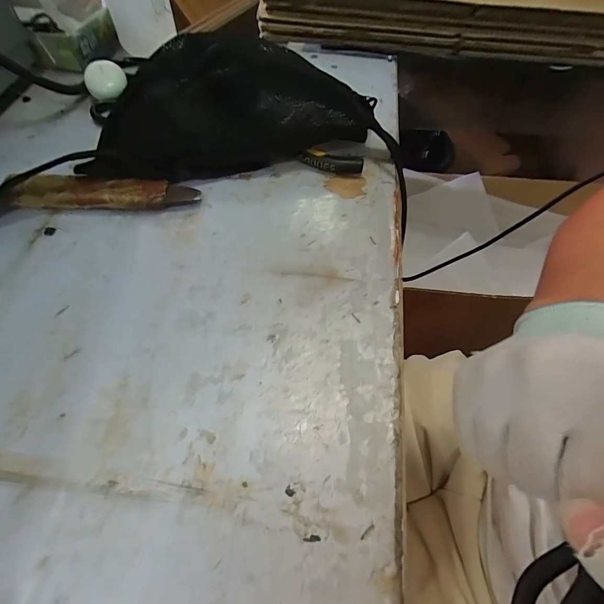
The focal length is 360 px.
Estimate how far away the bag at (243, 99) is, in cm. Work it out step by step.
Edge pixels: (107, 115), (374, 115)
Physical size: about 28.1 cm
Size in pixels = 374 - 107 = 267 px
Depth = focal length * physical size / size in pixels = 360 * 28.1 / 267 = 37.9 cm
